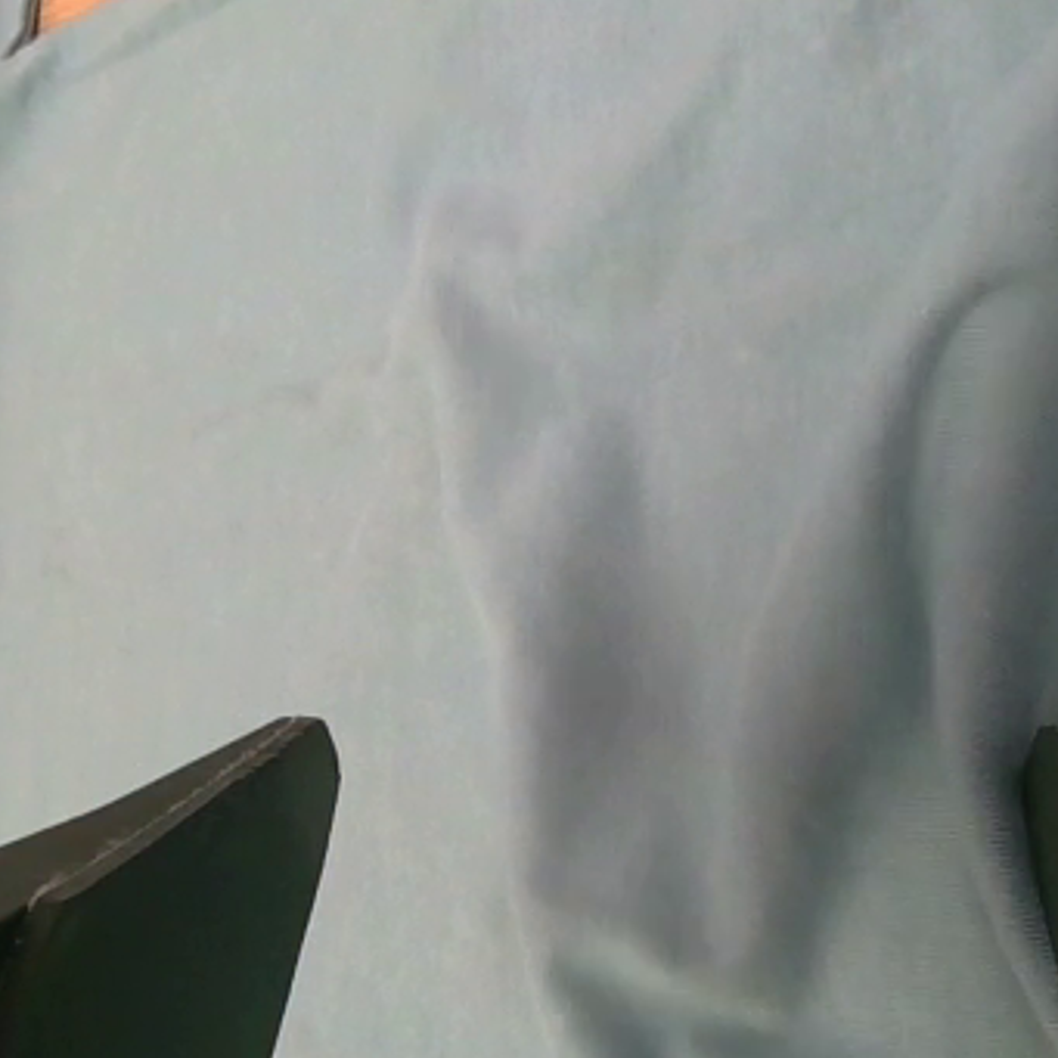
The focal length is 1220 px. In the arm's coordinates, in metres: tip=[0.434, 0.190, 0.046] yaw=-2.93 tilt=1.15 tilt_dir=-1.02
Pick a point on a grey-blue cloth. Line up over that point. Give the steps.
Grey-blue cloth: at (693, 355)
Where the gripper would land: (787, 770)
Error right in the image ≈ -0.017 m
Error up in the image ≈ 0.065 m
Image right, in the arm's axes = (cos(yaw), sin(yaw)) = (cos(-2.93), sin(-2.93)) = (-0.978, -0.210)
Image up, in the arm's axes = (-sin(yaw), cos(yaw)) = (0.210, -0.978)
Move = error right × image right + error up × image up = -0.017 × (-0.978, -0.210) + 0.065 × (0.210, -0.978) = (0.030, -0.060) m
Target = tip + move = (0.434, 0.190) + (0.030, -0.060) = (0.464, 0.130) m
Length of the move = √(0.030² + (-0.060)²) = 0.067 m
Lined up before the move (within 0.02 m)? 0.067 ≥ 0.02, so no
